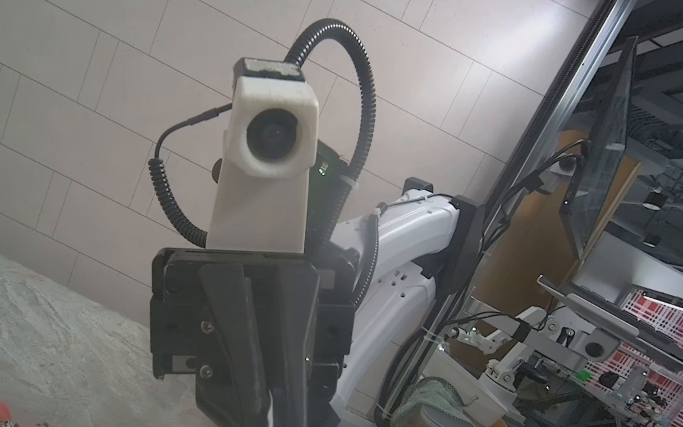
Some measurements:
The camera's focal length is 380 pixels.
Q: Using depth, how far is point [14, 334] from point [63, 21], in cm? Just the number.
A: 50.1
Q: Which of point [476, 94] and point [438, 272] is at the greater distance from the camera?
A: point [476, 94]
Q: Can you estimate how far point [476, 94] is from point [123, 242], in cm? Just the number.
A: 68.8
Q: Which of these two is further from the camera: point [14, 334], point [63, 21]?
A: point [63, 21]
Q: Let me know the depth of point [123, 242]. Use cm. Just the number.
A: 66.2
Q: Please tell me the depth of point [434, 39] as seen from the camera. Use cm. Just the number.
A: 70.3
